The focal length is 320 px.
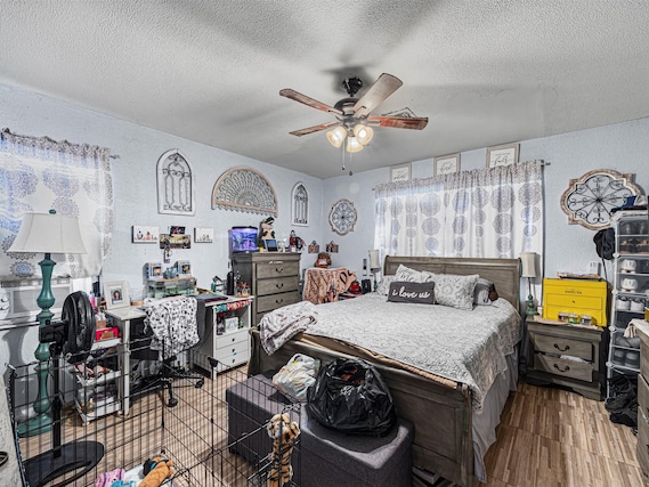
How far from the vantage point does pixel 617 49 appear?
70.3 inches

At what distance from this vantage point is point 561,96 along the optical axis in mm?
2386

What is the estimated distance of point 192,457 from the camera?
2.08 m

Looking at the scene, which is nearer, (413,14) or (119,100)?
(413,14)

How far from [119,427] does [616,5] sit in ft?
13.2

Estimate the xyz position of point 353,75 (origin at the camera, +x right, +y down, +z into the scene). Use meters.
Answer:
(0.20, -1.15, 2.15)

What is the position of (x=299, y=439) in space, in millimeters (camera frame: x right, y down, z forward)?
(-129, 1036, 1675)

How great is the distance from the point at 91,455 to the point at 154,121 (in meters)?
2.70

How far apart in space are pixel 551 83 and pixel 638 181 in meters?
1.61

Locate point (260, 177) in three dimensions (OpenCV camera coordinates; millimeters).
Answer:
(-866, -908, 4378)

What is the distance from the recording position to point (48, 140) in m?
2.68

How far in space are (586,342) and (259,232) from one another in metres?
3.78

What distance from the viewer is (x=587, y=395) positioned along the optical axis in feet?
9.03

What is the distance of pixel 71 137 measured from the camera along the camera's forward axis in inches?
110

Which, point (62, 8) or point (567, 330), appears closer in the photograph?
point (62, 8)

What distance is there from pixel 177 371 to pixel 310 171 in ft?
10.4

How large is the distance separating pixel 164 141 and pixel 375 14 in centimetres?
264

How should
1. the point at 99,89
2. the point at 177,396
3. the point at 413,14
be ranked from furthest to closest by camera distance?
the point at 177,396 → the point at 99,89 → the point at 413,14

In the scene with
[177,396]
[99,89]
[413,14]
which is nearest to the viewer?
[413,14]

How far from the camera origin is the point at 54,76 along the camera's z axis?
2.30 meters

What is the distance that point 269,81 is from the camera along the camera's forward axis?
2.29m

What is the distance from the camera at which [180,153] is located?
352 centimetres

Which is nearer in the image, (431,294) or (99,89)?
(99,89)
